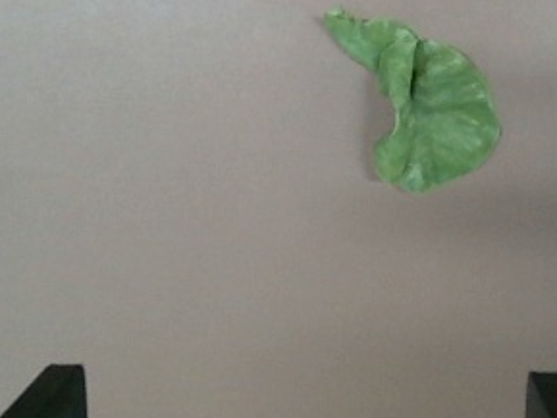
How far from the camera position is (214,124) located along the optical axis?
53.2 centimetres

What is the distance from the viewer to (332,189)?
0.536 meters

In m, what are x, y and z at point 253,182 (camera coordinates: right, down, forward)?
(-0.017, -0.020, 0.539)

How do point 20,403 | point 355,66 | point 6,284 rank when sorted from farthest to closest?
point 6,284 → point 355,66 → point 20,403

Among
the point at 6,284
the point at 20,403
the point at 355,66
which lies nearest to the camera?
the point at 20,403

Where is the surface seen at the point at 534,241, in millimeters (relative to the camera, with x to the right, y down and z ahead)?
(186, 24, 533)

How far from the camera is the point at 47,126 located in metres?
0.542

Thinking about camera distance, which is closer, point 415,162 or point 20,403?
point 20,403

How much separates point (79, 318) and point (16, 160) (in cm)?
12.4

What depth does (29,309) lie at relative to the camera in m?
0.575

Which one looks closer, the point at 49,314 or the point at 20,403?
the point at 20,403

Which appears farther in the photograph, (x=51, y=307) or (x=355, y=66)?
(x=51, y=307)

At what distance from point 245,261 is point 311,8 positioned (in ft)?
0.613

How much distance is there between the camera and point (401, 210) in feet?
1.757

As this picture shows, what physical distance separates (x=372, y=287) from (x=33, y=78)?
28.3cm

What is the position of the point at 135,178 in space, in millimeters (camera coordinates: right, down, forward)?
(-100, -23, 545)

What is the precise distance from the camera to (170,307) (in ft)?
1.857

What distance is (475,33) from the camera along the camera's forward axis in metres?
0.501

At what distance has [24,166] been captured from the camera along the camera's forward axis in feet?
1.804

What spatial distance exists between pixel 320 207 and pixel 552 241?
0.558 ft

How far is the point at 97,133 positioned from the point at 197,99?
0.247 feet

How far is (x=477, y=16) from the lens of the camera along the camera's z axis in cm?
49.9

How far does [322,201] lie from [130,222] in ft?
0.456
